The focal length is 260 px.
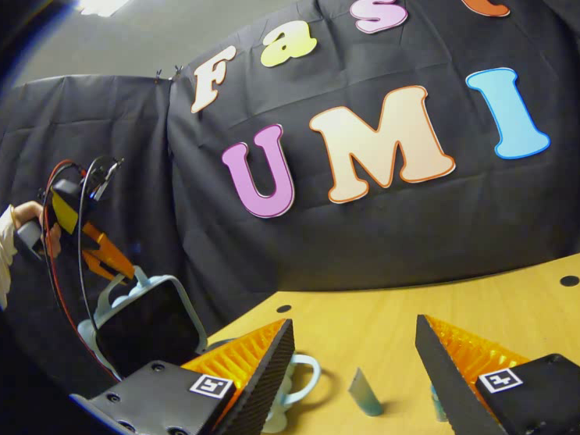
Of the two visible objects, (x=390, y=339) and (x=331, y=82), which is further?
(x=331, y=82)

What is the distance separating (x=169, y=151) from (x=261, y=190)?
2.083 ft

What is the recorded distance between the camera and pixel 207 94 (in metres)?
0.948

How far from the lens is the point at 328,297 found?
0.763 meters

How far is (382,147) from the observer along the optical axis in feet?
2.023

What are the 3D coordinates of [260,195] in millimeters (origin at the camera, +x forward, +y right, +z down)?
(836, -100, -81)

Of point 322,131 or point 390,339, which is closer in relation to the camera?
point 390,339

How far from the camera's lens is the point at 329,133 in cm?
68.9

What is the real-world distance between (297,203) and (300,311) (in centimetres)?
37.6

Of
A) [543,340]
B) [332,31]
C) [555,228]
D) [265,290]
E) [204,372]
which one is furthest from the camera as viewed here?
[265,290]

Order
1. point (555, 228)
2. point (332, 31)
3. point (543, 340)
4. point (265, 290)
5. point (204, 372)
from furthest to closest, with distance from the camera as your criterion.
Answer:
point (265, 290)
point (332, 31)
point (555, 228)
point (543, 340)
point (204, 372)

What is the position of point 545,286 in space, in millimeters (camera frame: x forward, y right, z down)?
(346, 589, 199)

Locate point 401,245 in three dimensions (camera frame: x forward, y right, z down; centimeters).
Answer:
(63.5, 30.0, 8.9)

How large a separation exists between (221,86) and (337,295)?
1.014 meters

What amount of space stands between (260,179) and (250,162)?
8.1cm

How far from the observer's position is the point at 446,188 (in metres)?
0.543

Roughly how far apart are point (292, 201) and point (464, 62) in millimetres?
717

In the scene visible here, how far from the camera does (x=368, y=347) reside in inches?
17.94

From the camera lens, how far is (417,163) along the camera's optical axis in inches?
22.66

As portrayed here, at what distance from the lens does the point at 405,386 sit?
0.993ft

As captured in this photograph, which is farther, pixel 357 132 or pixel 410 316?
pixel 357 132

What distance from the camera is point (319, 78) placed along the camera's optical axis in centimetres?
69.1

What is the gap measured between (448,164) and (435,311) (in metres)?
0.425
